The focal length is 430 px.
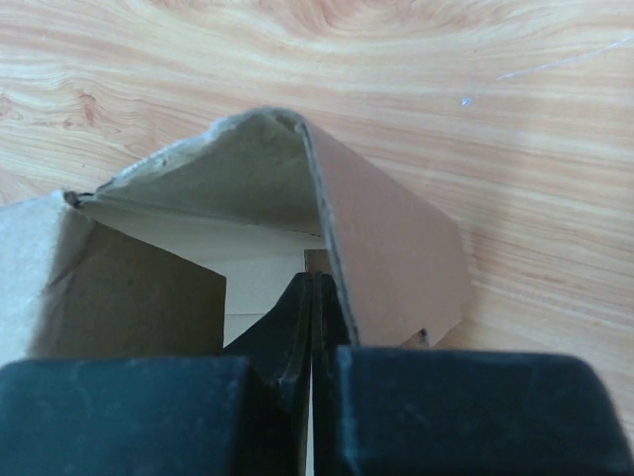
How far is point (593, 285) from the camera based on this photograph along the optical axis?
15.4cm

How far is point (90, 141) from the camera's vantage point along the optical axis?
26.0cm

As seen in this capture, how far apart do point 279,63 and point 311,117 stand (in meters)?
0.035

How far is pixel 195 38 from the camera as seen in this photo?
23.5 cm

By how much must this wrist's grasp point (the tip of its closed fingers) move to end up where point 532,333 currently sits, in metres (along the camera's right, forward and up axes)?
(0.089, 0.011, -0.019)

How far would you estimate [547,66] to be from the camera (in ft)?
0.541

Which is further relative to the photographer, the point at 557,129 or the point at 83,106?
the point at 83,106

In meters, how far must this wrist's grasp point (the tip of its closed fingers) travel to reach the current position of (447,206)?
0.073

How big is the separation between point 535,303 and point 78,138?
270 mm

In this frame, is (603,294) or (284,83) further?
(284,83)

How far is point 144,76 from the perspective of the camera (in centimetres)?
24.7

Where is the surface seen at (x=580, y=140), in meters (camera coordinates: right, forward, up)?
(0.098, 0.159, 0.037)

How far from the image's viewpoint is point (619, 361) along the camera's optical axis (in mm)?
149

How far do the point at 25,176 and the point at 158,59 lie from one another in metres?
0.128

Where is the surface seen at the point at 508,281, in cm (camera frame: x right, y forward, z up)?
(7.4, 16.4, -1.7)

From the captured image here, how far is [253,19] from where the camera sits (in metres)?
0.221

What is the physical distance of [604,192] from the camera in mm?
155

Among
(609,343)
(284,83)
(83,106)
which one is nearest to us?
(609,343)

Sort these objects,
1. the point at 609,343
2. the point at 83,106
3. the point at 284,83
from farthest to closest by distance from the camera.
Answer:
the point at 83,106 > the point at 284,83 > the point at 609,343

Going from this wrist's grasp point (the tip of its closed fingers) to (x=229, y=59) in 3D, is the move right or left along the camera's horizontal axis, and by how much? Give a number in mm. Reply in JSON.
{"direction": "left", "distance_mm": 39}

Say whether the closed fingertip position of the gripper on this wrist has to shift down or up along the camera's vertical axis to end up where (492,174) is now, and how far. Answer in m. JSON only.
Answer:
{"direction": "up", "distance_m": 0.043}

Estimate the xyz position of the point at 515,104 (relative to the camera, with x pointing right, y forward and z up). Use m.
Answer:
(0.079, 0.168, 0.053)

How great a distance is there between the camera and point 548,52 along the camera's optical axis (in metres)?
0.165

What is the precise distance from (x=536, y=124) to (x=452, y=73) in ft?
0.132

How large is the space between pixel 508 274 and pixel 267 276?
10.0 centimetres

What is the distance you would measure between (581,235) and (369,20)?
0.426ft

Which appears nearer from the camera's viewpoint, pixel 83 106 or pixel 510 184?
pixel 510 184
